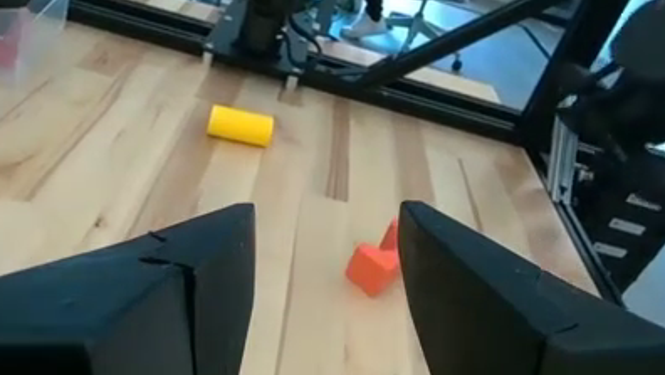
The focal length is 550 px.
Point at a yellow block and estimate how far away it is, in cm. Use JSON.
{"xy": [244, 126], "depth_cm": 52.7}
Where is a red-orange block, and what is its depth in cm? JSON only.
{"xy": [375, 263], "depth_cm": 39.8}
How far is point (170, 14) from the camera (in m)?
0.72
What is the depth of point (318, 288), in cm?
40.0
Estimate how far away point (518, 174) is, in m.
0.63
